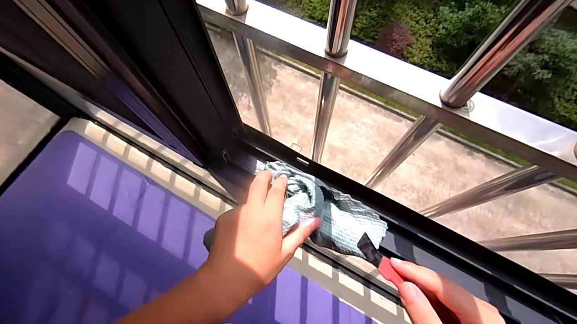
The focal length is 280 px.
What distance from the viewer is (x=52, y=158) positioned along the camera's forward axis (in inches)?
42.59

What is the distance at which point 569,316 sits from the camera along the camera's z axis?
0.974ft

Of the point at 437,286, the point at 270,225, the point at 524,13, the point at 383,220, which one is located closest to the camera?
the point at 524,13

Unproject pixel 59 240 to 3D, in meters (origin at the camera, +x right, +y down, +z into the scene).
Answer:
(-0.807, 0.275, 0.989)

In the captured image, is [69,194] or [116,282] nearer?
[116,282]

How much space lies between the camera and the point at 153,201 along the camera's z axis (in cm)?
100.6

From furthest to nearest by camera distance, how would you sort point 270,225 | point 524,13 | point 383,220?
point 383,220
point 270,225
point 524,13

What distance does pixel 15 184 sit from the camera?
1041 mm

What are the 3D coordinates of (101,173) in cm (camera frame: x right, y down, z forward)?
(-70.0, 4.4, 105.1)

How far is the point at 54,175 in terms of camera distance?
1.059m

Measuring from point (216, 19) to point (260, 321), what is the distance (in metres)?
0.849

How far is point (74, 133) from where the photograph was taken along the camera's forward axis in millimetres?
1115

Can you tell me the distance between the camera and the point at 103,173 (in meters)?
1.052

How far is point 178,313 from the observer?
257 mm

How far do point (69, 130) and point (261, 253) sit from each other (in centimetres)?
121.8

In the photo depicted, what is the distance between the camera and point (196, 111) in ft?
0.843

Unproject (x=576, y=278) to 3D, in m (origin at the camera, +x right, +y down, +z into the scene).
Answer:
(0.643, 0.261, 0.627)

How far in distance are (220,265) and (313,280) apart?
0.721 metres

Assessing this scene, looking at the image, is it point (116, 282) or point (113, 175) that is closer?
point (116, 282)

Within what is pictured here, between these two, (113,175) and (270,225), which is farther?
(113,175)

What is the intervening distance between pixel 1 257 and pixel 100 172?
16.98 inches

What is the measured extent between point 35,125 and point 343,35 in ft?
4.325

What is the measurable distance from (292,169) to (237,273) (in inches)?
5.63
